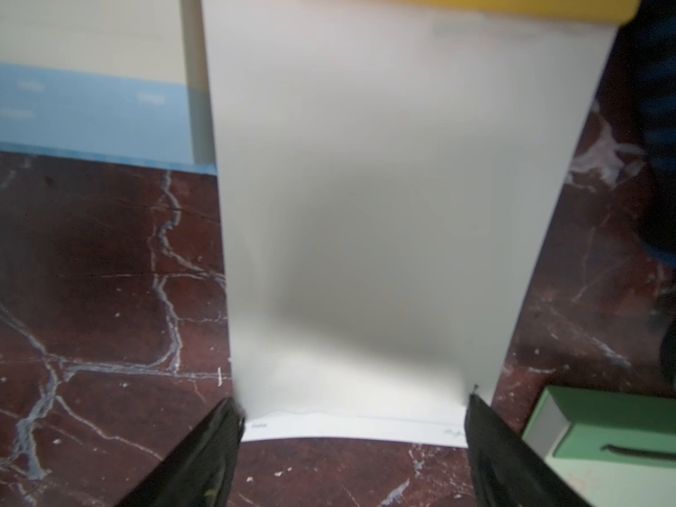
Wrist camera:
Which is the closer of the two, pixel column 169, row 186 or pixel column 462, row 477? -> pixel column 169, row 186
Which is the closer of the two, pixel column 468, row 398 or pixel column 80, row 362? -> pixel column 468, row 398
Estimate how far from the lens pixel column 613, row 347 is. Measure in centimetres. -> 10.4
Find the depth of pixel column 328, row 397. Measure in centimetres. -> 10.7
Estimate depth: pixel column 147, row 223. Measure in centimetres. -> 9.7
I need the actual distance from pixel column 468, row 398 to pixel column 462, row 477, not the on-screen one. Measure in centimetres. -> 6.5
